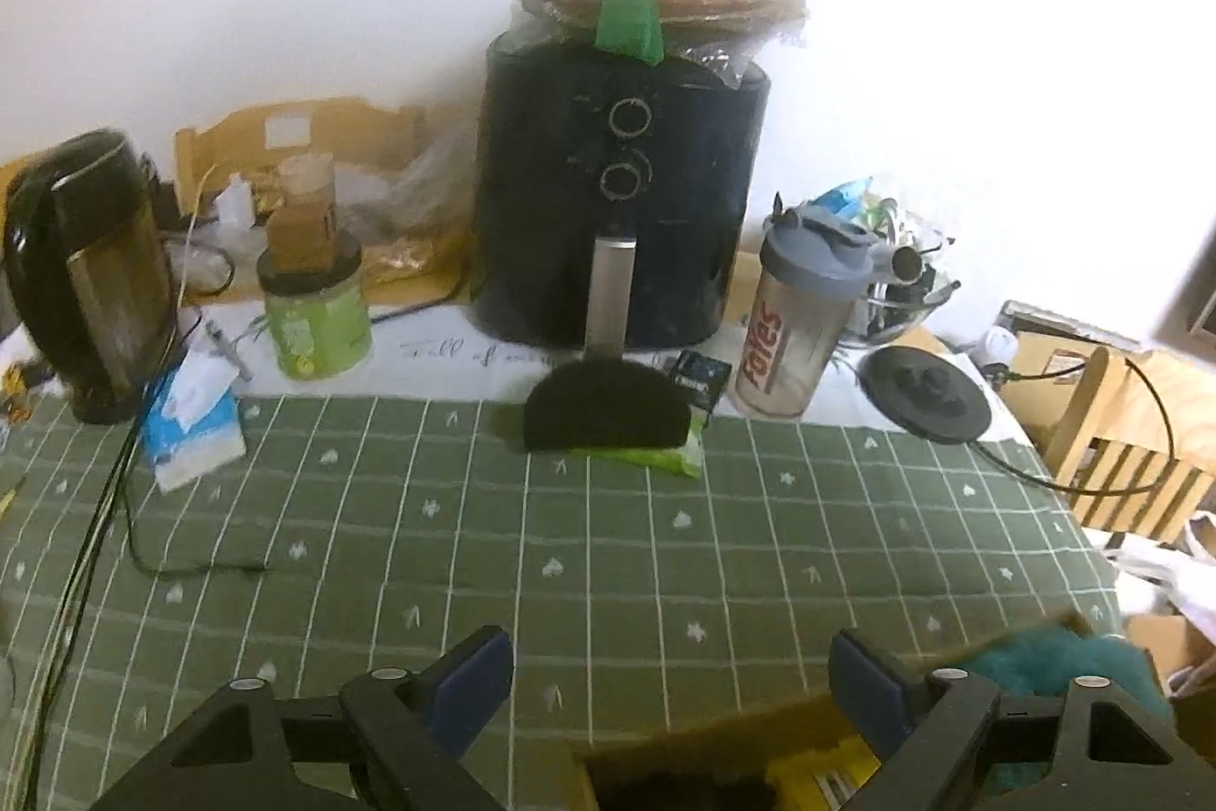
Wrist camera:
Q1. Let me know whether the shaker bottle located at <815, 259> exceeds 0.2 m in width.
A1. no

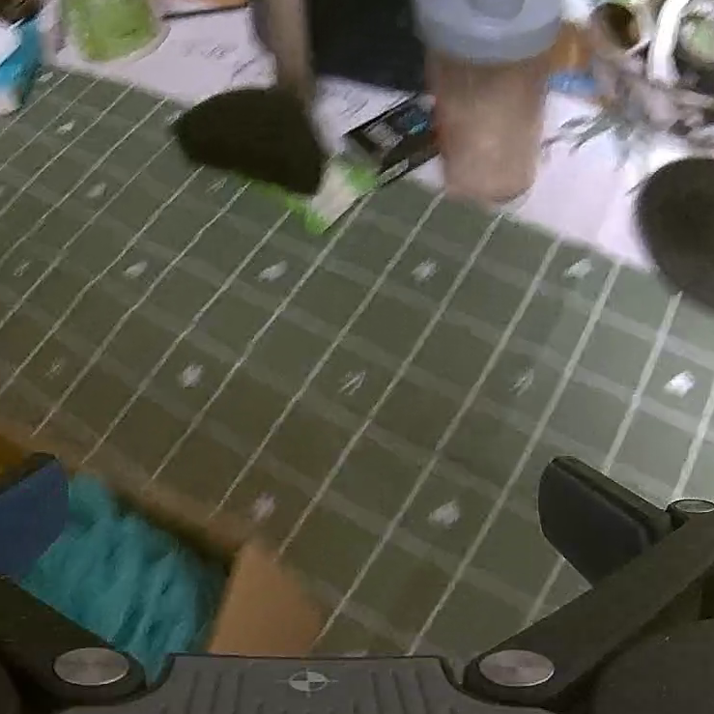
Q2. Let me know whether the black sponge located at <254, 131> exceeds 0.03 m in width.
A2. yes

